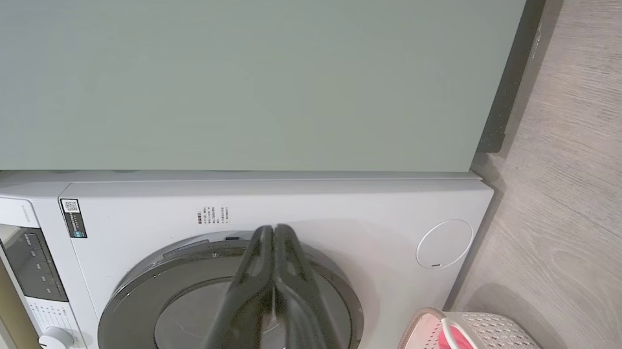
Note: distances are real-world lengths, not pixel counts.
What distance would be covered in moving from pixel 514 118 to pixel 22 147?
0.794m

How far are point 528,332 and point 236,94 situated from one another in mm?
620

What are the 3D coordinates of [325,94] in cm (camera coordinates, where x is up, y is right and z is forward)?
(11.3, 1.9, 47.5)

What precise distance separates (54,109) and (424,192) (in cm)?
57.5

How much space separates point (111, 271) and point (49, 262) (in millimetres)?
100

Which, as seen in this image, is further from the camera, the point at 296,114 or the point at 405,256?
the point at 405,256

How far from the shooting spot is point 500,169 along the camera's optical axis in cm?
64.1

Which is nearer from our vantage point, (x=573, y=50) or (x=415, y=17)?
(x=415, y=17)

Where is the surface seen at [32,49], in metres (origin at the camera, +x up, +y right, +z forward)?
(0.157, -0.341, 0.360)

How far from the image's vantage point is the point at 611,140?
0.460 metres

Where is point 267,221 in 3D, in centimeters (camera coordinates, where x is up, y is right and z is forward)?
(-7.7, -7.1, 51.4)

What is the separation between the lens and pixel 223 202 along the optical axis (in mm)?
483

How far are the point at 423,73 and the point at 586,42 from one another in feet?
0.771

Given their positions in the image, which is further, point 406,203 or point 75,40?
point 406,203

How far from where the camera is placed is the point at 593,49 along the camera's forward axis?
491mm

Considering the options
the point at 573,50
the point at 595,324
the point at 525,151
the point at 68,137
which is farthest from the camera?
the point at 525,151

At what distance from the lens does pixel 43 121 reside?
392 mm

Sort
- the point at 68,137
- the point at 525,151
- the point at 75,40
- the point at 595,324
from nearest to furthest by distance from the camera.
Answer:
the point at 75,40 → the point at 68,137 → the point at 595,324 → the point at 525,151

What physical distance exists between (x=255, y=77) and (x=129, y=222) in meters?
0.292

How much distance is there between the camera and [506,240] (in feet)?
2.017

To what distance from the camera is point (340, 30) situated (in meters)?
0.448

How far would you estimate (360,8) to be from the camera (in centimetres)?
44.5

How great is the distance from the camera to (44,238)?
444 millimetres
